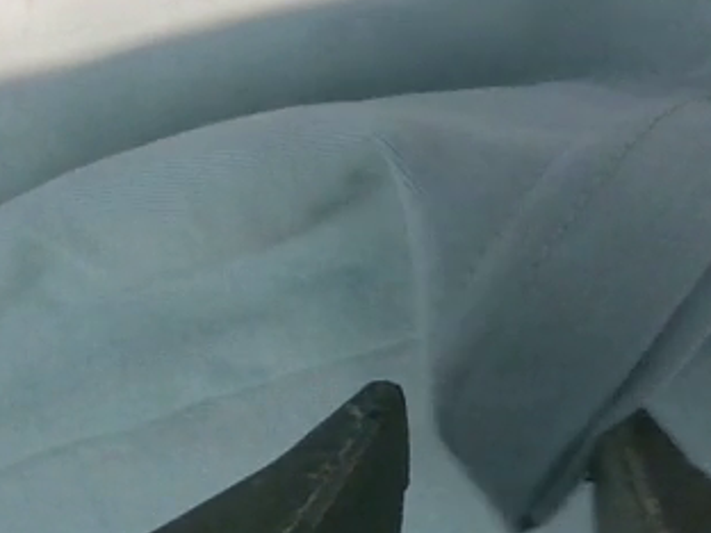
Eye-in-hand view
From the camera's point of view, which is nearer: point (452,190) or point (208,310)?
point (452,190)

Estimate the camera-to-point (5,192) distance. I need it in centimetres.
21.5 cm

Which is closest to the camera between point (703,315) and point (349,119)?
point (703,315)

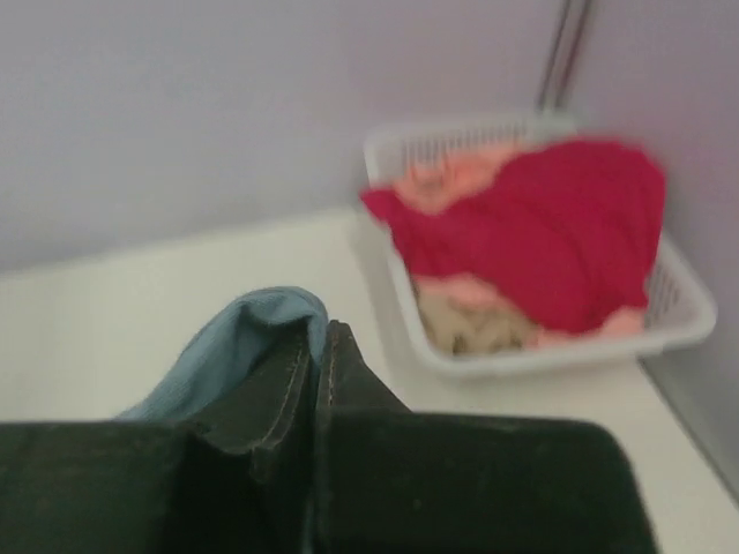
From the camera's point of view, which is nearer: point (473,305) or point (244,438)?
point (244,438)

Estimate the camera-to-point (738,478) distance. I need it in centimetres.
47.2 cm

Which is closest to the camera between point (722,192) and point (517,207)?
point (722,192)

